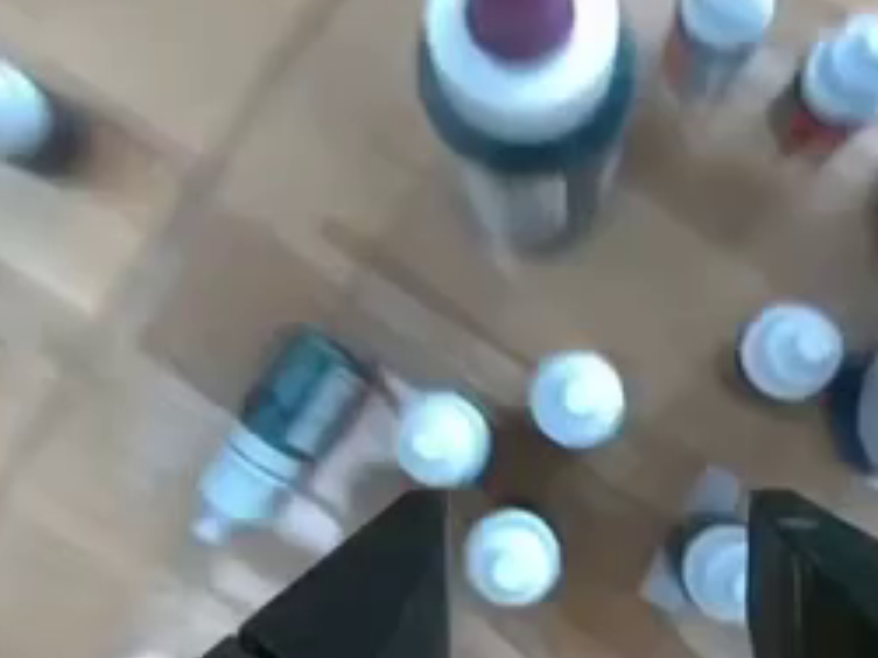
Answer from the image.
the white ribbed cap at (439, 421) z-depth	21cm
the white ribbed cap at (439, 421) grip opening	2cm
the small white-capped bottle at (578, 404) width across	2cm
